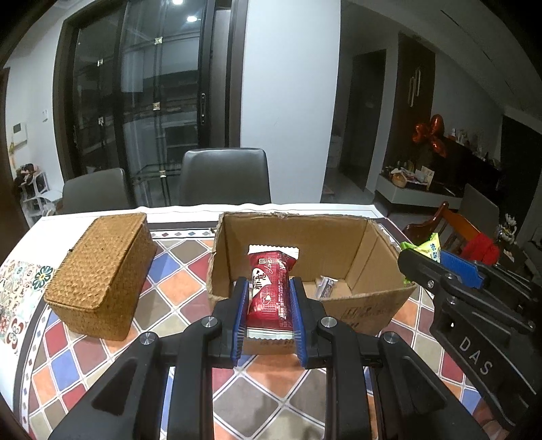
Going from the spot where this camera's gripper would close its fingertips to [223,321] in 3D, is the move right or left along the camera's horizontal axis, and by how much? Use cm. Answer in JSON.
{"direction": "left", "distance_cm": 1.9}

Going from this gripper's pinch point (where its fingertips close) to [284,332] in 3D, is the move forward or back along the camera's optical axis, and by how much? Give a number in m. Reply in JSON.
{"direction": "back", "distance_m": 0.027}

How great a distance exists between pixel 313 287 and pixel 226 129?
1.20 meters

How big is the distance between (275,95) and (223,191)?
0.73 m

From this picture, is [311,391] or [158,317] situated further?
[158,317]

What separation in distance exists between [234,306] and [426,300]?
1.510ft

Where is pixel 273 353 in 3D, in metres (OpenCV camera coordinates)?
(0.007, 0.176, 0.261)

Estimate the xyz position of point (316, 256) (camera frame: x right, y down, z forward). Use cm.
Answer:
(8.1, 4.5, 34.5)

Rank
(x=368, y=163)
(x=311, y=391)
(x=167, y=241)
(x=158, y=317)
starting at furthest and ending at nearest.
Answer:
(x=368, y=163), (x=167, y=241), (x=158, y=317), (x=311, y=391)

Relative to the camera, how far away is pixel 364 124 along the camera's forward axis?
253.4cm

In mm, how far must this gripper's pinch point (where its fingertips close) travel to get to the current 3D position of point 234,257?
214

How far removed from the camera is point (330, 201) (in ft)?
5.99

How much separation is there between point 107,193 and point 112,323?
2.070ft

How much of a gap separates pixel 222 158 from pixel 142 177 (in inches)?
38.51

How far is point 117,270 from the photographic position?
26.1 centimetres

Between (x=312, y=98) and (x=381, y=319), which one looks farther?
(x=312, y=98)

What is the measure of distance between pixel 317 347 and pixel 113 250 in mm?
370

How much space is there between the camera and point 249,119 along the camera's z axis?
1.15 metres

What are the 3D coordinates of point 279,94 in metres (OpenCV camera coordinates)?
(0.070, -0.827, 1.079)

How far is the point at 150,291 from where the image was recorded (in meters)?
0.34

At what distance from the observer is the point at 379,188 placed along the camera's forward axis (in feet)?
7.54

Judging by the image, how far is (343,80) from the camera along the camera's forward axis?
265.2 cm

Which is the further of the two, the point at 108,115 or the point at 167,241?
the point at 108,115

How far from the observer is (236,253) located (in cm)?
33.1

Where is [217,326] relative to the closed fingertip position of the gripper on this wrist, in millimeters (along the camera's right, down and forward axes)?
(-20, 3, -57)

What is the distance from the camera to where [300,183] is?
4.729ft

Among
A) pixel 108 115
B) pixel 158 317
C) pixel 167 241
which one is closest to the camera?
pixel 158 317
